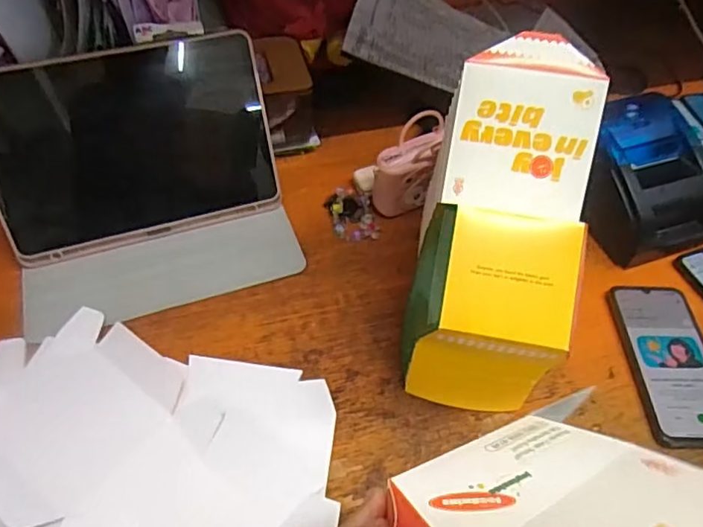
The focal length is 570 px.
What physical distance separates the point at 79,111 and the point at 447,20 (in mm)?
552

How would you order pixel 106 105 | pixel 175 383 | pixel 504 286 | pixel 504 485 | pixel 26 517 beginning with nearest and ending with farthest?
pixel 504 485 < pixel 504 286 < pixel 26 517 < pixel 175 383 < pixel 106 105

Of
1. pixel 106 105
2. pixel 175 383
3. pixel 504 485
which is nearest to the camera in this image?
pixel 504 485

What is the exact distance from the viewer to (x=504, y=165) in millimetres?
444

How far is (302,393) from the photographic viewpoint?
20.70 inches

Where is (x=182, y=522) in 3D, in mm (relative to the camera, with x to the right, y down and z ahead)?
(-135, 207, 455)

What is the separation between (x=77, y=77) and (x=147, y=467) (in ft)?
1.220

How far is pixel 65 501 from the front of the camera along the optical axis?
0.450 metres

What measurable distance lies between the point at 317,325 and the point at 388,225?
0.158 meters

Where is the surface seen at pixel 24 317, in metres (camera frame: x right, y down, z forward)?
(-0.323, 0.053, 0.564)

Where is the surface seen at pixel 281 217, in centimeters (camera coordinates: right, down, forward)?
(-8.0, -5.3, 65.7)

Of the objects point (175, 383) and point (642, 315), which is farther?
point (642, 315)

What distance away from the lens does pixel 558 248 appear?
39.4 cm

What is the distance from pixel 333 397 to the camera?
527 mm

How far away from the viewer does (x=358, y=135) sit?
745 millimetres

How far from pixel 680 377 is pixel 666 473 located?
1.256ft

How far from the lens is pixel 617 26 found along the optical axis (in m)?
0.940

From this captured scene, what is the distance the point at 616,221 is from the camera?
63.0cm

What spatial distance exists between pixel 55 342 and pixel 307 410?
0.250 metres

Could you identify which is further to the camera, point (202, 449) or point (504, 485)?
point (202, 449)

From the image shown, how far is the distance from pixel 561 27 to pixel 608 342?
0.468 m

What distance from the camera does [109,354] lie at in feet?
1.745

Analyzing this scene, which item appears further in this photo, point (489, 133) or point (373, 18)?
point (373, 18)
